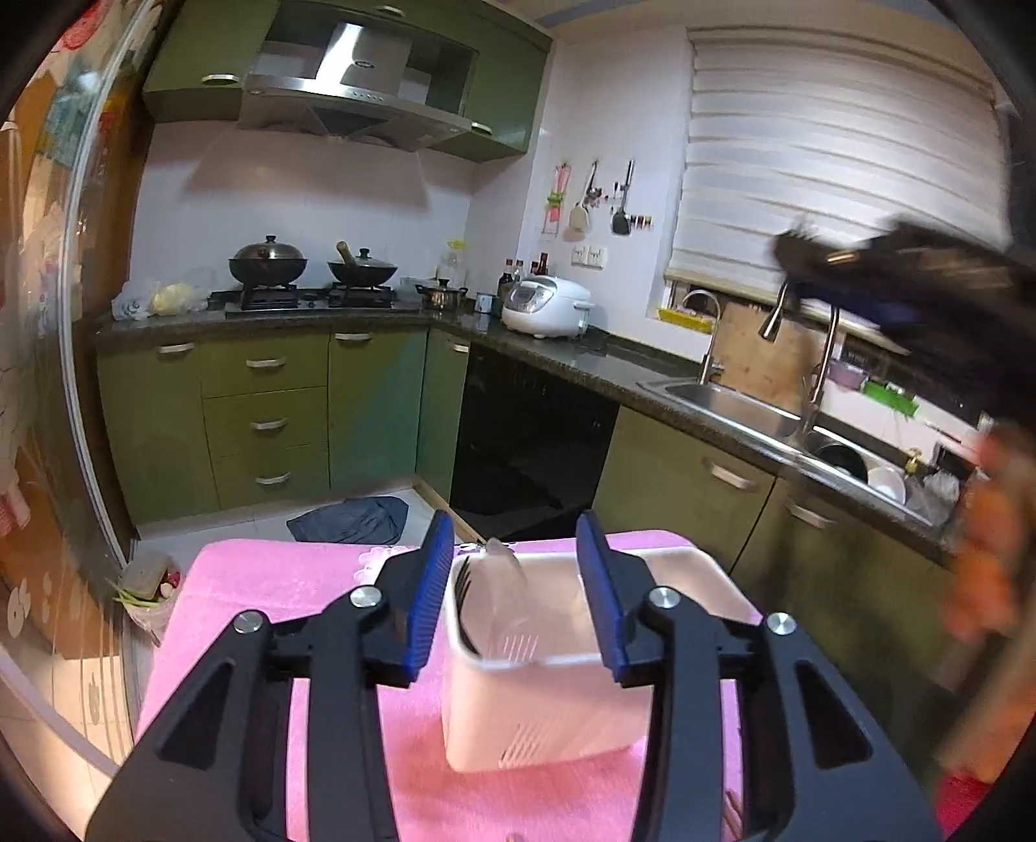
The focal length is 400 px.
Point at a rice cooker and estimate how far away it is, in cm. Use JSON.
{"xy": [544, 304], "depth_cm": 127.0}
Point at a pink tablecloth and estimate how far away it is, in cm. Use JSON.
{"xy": [258, 583], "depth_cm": 28.9}
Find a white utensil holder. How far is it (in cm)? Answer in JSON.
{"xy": [551, 732], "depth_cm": 16.0}
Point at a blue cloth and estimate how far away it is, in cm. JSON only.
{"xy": [353, 518], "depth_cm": 147.6}
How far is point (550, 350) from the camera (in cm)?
116.4
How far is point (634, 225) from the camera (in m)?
1.383
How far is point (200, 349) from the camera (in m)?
0.945
